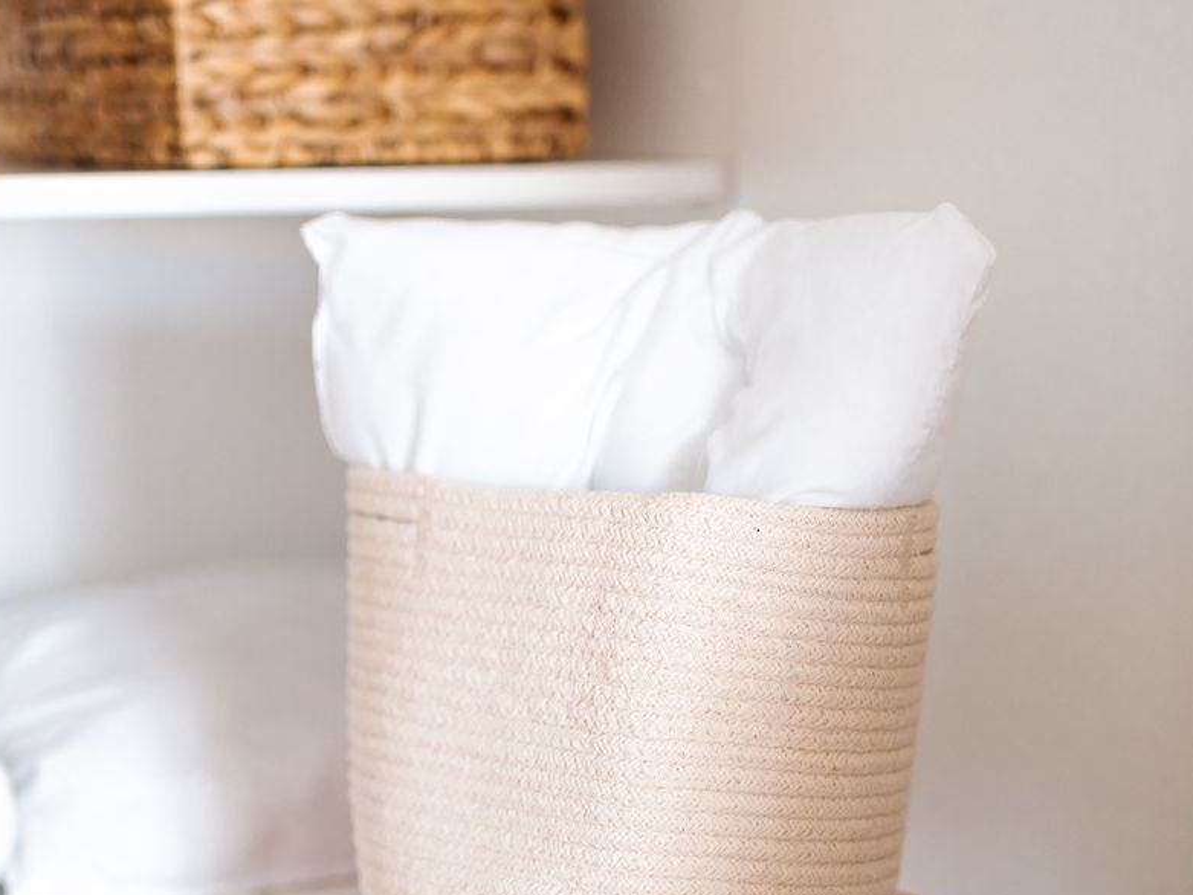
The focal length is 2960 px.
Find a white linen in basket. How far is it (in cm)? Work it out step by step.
Location: (651, 353)
Edge pixels: (316, 347), (956, 359)
Apparent span = sqrt((956 - 316)^2 + (359 - 347)^2) = 640 px
Actual span ≈ 28.1 cm
Distance from the camera = focal length * actual span / apparent span = 2960 * 28.1 / 640 = 130.0 cm
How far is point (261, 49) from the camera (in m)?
1.545
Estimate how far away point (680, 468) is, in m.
1.287
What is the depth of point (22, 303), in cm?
178.2
